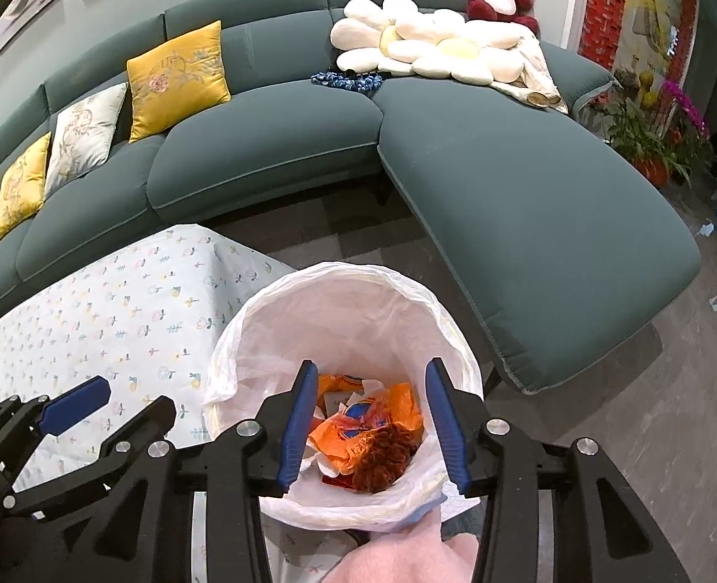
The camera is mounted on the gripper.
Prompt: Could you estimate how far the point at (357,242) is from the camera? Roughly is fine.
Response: approx. 100cm

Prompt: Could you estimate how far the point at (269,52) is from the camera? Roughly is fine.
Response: approx. 92cm

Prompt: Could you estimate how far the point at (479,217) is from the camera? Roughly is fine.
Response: approx. 50cm

